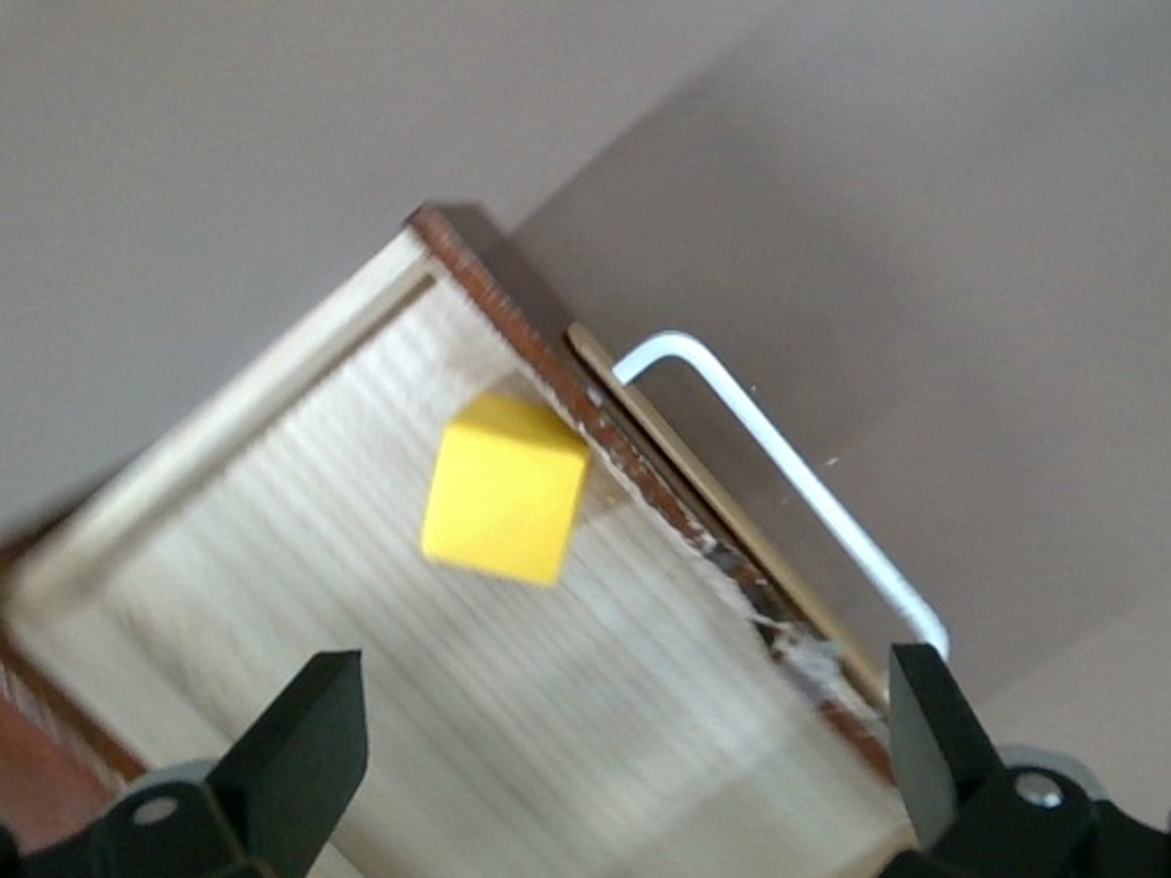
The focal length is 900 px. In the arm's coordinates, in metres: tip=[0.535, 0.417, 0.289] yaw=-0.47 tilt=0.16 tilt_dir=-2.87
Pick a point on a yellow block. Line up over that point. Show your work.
Yellow block: at (509, 467)
Where the gripper would land: (728, 329)
Gap right in the image ≈ -0.062 m
Gap up in the image ≈ -0.012 m
Image right, in the arm's axes = (cos(yaw), sin(yaw)) = (cos(-0.47), sin(-0.47)) = (0.892, -0.453)
Image up, in the arm's axes = (-sin(yaw), cos(yaw)) = (0.453, 0.892)
Move = gap right × image right + gap up × image up = -0.062 × (0.892, -0.453) + (-0.012) × (0.453, 0.892) = (-0.061, 0.017) m
New position = tip + move = (0.535, 0.417) + (-0.061, 0.017) = (0.474, 0.434) m
Length of the move = √((-0.061)² + 0.017²) = 0.063 m
Already lined up (within 0.02 m)? 0.063 ≥ 0.02, so no
